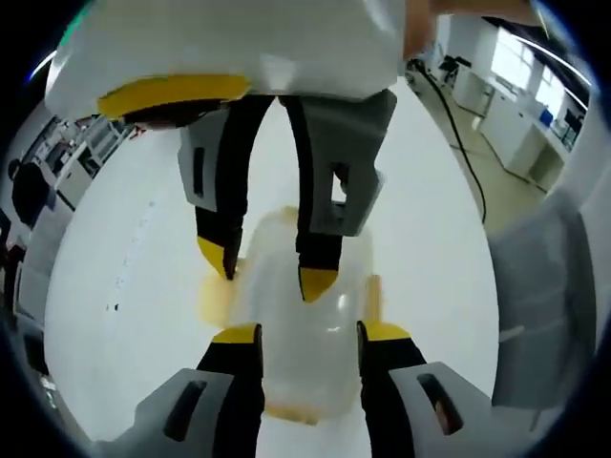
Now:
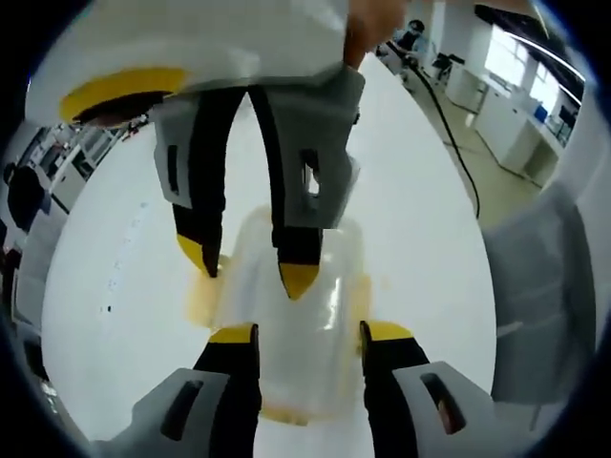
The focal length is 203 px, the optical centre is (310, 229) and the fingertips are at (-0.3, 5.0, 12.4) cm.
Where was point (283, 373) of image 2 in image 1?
[291, 373]
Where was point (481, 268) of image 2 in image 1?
[485, 273]
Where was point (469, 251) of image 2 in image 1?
[474, 257]
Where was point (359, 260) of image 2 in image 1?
[369, 264]
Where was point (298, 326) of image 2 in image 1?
[309, 328]
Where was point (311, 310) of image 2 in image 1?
[323, 312]
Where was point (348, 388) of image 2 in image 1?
[354, 388]
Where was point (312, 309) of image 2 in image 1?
[324, 311]
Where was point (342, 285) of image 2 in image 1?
[352, 288]
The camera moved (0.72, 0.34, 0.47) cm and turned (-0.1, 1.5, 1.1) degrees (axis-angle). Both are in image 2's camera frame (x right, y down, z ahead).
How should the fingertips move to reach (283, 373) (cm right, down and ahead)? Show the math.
In image 1: (291, 373)
Lens distortion: too large to triangulate
Depth ≈ 16.7 cm
Right of the camera ≈ -2.7 cm
Down from the camera ≈ 14.6 cm
From the fingertips = (right, down, depth) - fingertips = (-2.7, 14.6, 16.7) - (-0.3, 5.0, 12.4) = (-2.4, 9.6, 4.3) cm
If I closed now, would that point be between the fingertips? no
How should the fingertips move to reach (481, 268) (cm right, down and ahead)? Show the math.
In image 1: (485, 273)
Lens distortion: too large to triangulate
Depth ≈ 21.1 cm
Right of the camera ≈ 24.8 cm
Down from the camera ≈ 5.6 cm
From the fingertips = (right, down, depth) - fingertips = (24.8, 5.6, 21.1) - (-0.3, 5.0, 12.4) = (25.1, 0.6, 8.7) cm
If I closed now, would that point be between the fingertips? no
